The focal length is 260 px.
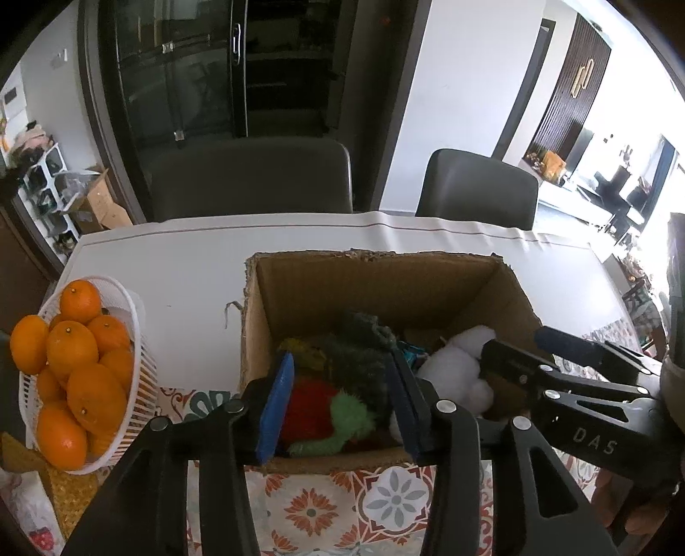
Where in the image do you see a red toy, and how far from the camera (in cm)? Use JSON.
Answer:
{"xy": [305, 408], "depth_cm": 20.0}

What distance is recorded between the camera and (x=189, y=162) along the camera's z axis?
1.161 ft

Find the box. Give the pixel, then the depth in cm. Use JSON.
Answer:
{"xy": [385, 286], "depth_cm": 22.9}

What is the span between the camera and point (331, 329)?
11.15 inches

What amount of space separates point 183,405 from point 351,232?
0.354m

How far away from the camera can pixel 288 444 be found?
18.7cm

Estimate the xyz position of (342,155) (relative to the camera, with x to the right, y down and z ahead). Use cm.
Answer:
(0.5, -22.4, 39.5)

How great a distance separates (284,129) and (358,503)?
8.685 ft

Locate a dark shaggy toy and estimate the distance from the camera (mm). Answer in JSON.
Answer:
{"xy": [363, 341], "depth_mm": 226}

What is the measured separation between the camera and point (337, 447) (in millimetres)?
186

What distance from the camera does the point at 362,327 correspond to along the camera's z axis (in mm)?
226

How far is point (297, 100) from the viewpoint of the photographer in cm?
229.8

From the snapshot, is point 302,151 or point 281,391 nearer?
point 281,391

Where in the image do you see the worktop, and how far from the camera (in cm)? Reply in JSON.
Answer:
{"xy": [180, 265], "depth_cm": 34.9}

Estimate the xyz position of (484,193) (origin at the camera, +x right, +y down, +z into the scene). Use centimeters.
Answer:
(32.9, -22.0, 50.4)

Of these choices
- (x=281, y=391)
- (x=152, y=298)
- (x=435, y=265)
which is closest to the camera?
(x=281, y=391)

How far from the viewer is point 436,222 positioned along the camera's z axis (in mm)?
468

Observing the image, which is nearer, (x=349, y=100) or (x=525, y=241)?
(x=525, y=241)

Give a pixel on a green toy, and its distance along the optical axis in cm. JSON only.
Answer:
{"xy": [349, 416], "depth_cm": 19.1}

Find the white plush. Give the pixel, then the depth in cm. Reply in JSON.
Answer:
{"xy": [456, 367], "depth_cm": 22.9}

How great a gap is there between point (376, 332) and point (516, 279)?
143 mm

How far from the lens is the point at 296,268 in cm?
19.7

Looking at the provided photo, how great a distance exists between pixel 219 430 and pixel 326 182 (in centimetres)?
41.8
